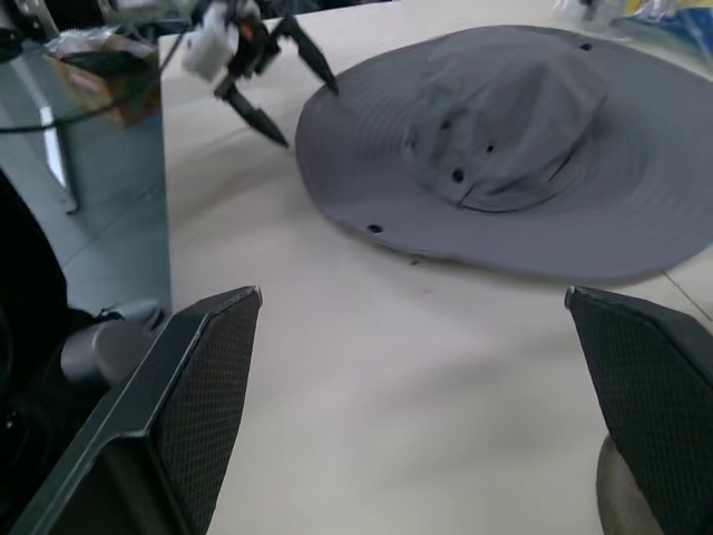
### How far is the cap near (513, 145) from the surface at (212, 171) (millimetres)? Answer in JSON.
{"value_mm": 247}

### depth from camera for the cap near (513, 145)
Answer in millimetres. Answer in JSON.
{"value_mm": 294}

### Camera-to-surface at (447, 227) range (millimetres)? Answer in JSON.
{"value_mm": 299}

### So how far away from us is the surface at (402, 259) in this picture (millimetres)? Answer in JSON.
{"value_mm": 303}

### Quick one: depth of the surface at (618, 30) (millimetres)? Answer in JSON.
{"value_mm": 522}

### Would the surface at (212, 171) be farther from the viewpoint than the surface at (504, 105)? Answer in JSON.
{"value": true}

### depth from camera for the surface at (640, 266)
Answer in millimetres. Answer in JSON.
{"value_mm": 274}

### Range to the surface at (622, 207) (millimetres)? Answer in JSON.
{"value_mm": 307}

